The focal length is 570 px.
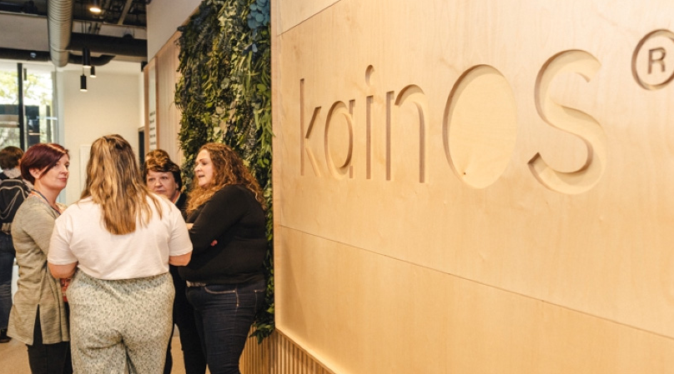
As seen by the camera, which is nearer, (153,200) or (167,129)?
(153,200)

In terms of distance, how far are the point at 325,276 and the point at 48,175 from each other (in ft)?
4.22

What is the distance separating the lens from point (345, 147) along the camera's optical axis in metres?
2.28

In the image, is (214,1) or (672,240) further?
(214,1)

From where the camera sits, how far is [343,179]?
231 centimetres

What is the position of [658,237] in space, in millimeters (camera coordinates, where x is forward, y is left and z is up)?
(1091, -624, -99)

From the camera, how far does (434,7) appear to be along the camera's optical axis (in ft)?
5.62

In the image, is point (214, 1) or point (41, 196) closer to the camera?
point (41, 196)

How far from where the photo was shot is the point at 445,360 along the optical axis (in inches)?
67.9

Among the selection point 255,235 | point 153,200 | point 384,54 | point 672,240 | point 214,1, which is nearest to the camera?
point 672,240

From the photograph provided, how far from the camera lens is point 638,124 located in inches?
44.3

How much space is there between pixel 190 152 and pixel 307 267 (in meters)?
2.25

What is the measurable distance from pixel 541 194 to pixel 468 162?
11.7 inches

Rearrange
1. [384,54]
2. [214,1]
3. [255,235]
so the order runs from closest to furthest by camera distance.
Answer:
[384,54] < [255,235] < [214,1]

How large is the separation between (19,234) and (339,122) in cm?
142

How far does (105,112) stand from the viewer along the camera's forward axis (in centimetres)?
1108

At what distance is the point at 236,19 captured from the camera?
326 cm

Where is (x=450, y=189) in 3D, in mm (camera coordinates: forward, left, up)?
(1666, -333, -7)

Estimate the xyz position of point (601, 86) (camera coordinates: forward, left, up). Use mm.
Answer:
(1197, -561, 214)

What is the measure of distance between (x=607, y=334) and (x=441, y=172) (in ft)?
2.19

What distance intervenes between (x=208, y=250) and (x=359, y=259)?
86cm

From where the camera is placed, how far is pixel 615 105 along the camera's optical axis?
117cm

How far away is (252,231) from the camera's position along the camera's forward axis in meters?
2.78
